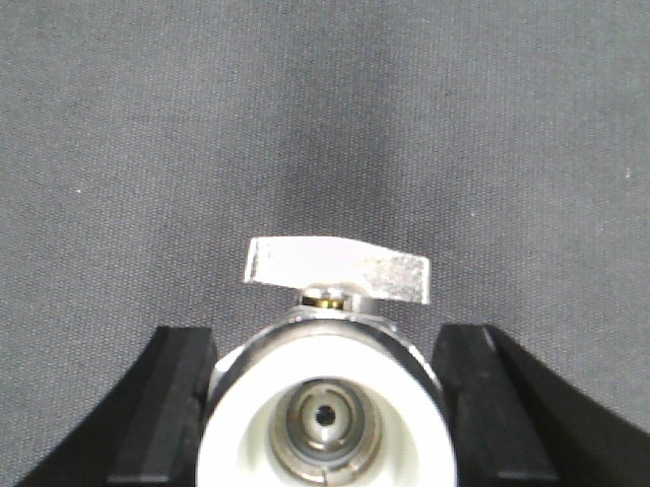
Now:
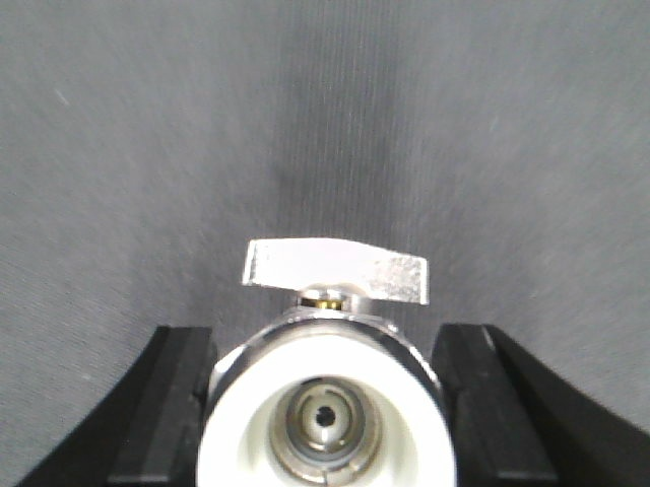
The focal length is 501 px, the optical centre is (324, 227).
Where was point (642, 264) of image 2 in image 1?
[610, 338]
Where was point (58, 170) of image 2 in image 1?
[79, 246]
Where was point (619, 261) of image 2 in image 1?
[588, 335]
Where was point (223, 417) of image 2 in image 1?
moved
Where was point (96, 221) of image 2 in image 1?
[113, 293]
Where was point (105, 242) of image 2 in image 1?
[120, 313]
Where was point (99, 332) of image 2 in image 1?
hidden
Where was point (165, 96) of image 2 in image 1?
[177, 179]
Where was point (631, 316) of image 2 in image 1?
[600, 386]
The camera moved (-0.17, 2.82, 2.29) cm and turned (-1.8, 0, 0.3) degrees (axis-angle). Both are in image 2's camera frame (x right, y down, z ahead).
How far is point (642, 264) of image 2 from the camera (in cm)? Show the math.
Match in image 1: (610, 338)
Lens distortion: small
Corrected for the turn = (610, 338) rotated by (1.8, 0, -0.3) degrees = (609, 320)
Disparity in y = 320 − 264 = 56 px
Pixels from centre = 320 − 227 = 93 px
Depth = (focal length × move down − pixels from centre × move ahead) / disparity = (501 × 2.82 − 93 × 2.29) / 56 = (1412.82 − 212.97) / 56 = 1199.85 / 56 = 21.4 cm
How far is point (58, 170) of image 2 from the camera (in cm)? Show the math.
Match in image 1: (79, 246)
Lens distortion: small
Corrected for the turn = (79, 246) rotated by (1.8, 0, -0.3) degrees = (79, 232)
Disparity in y = 232 − 170 = 62 px
Pixels from centre = 232 − 227 = 5 px
Depth = (focal length × move down − pixels from centre × move ahead) / disparity = (501 × 2.82 − 5 × 2.29) / 62 = (1412.82 − 11.45) / 62 = 1401.37 / 62 = 22.6 cm
